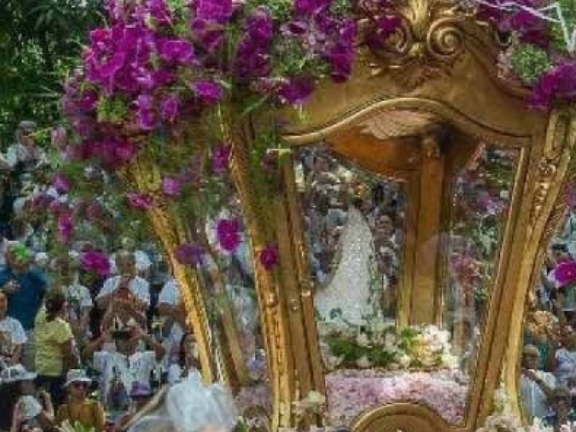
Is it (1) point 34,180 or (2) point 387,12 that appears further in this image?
(1) point 34,180

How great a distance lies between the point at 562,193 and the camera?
10.1 meters

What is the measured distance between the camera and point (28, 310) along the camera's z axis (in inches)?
732

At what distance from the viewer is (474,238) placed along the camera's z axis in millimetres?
10523

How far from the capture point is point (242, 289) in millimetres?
10074

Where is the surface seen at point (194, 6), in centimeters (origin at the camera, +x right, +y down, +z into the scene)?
(-38, -85, 939)

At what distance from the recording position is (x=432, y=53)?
9602 millimetres

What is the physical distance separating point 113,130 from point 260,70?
0.81 meters

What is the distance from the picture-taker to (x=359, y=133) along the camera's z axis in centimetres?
1021

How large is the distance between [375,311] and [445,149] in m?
0.87

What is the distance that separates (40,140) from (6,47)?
2511mm

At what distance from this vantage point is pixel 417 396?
32.5 feet

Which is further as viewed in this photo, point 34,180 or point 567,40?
point 34,180

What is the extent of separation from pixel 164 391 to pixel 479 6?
542cm

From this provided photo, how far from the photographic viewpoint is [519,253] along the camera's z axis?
33.2 feet

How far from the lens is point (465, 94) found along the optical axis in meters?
9.78

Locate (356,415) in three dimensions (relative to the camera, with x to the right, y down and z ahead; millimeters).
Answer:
(293, 852, 9774)

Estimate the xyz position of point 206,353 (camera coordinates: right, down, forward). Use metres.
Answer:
(-0.36, 0.61, 10.17)

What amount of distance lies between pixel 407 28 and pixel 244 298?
143 centimetres

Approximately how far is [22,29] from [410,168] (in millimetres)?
10749

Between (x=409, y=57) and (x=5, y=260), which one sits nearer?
(x=409, y=57)
